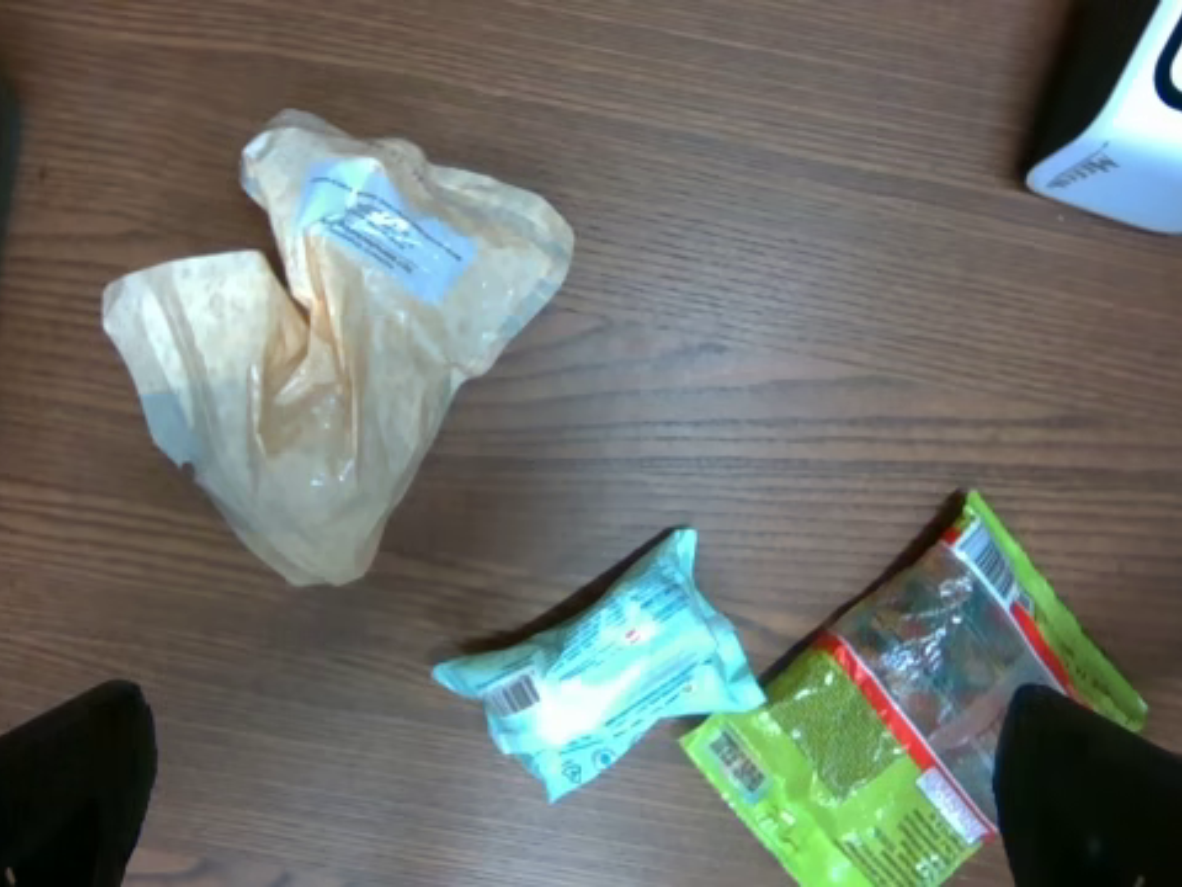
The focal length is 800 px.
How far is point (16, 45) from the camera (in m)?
0.347
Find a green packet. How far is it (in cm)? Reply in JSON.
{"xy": [848, 767], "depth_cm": 36.7}
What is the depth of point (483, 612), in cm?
37.6
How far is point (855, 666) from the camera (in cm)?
36.4
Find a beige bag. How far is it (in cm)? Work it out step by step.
Pixel: (296, 383)
Edges: (199, 483), (423, 155)
Apparent size = sqrt((423 - 199)**2 + (483 - 155)**2) = 397 px
True size ~ 16.1 cm
Distance = focal length * true size / apparent size = 800 * 16.1 / 397 = 32.4 cm
